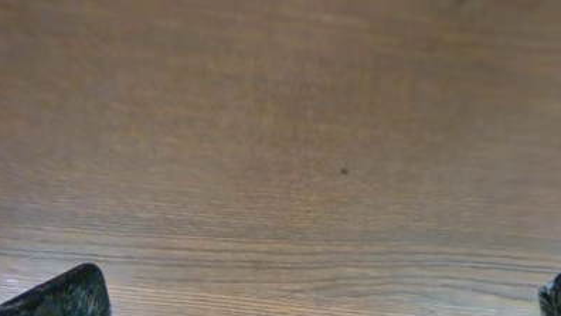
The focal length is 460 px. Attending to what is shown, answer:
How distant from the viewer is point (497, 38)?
30.2 centimetres

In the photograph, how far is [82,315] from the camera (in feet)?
0.300

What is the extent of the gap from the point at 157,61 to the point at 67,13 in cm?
6.9

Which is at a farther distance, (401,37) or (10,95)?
(10,95)

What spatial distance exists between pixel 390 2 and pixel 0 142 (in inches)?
11.08

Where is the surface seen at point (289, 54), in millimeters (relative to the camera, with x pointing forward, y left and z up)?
(314, -7, 71)

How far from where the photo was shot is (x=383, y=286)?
1.052 feet

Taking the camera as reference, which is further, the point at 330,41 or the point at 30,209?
the point at 30,209

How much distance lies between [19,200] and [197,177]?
12.1 cm

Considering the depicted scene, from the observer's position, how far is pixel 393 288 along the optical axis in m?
0.320

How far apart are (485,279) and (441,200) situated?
65 mm

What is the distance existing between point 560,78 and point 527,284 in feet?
0.486

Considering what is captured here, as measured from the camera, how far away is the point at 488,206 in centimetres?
31.1

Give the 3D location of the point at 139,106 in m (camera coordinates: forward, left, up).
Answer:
(0.324, 0.094, 0.035)

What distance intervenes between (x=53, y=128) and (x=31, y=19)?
7.5cm

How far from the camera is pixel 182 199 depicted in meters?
0.326

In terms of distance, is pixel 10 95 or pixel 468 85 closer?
pixel 468 85

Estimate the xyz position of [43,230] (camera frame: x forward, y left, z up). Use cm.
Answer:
(33.5, 15.9, -4.8)

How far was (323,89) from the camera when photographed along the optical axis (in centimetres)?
31.4

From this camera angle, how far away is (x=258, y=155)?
32.0 centimetres

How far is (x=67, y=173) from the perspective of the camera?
0.331 metres
